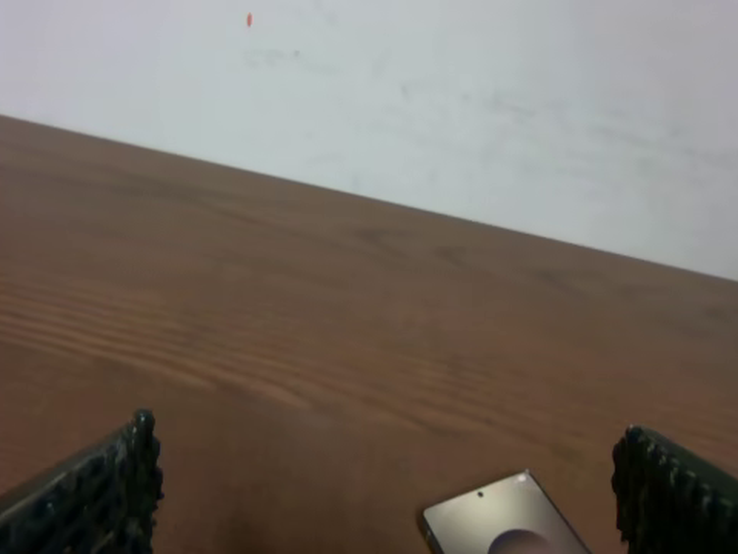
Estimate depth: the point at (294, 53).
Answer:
0.544 metres
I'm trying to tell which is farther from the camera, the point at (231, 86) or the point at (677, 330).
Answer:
the point at (231, 86)
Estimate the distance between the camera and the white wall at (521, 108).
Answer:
0.547 metres
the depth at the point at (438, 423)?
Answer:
0.326 metres
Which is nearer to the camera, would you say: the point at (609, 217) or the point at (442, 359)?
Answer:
the point at (442, 359)
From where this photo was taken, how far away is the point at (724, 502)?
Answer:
0.062 metres
